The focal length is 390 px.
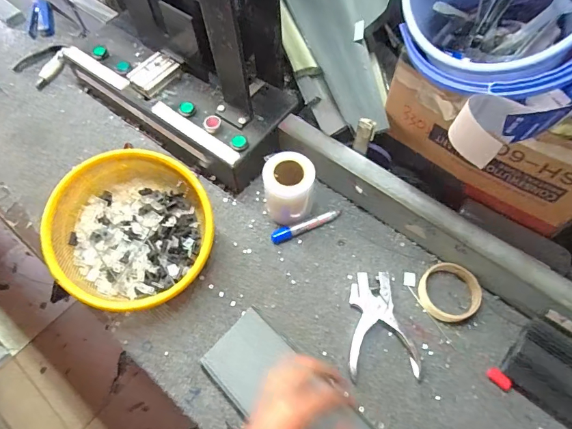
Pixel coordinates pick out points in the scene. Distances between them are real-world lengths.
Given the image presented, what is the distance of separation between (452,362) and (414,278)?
130mm

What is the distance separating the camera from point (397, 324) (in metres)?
0.573

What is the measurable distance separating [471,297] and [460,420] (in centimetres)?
17.1

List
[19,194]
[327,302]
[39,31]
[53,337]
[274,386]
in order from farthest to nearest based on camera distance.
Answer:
[53,337] → [39,31] → [19,194] → [327,302] → [274,386]

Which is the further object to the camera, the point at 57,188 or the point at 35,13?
the point at 35,13

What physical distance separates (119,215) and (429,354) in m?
0.511

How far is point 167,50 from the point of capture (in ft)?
2.304

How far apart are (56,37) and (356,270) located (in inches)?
33.32

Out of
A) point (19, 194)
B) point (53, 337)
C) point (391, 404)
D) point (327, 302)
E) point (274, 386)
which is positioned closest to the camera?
point (274, 386)

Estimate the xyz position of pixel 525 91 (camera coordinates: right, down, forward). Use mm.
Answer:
(245, -126, 398)

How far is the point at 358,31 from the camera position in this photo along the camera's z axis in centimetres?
61.9

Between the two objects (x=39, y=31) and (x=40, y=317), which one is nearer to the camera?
(x=39, y=31)

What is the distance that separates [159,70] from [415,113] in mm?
448

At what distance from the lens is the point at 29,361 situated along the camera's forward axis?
4.688 ft

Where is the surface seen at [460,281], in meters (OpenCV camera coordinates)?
(0.272, 0.103, 0.604)

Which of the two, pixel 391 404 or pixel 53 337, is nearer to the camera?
pixel 391 404

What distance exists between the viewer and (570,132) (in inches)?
17.97

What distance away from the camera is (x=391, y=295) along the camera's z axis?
60.1 centimetres

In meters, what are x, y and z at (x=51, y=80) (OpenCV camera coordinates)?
(-0.491, -0.280, 0.816)

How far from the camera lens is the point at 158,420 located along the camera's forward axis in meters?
1.282

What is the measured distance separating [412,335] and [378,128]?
0.318 meters

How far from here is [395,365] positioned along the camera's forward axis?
55.3 cm

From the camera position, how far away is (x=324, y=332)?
0.579 meters
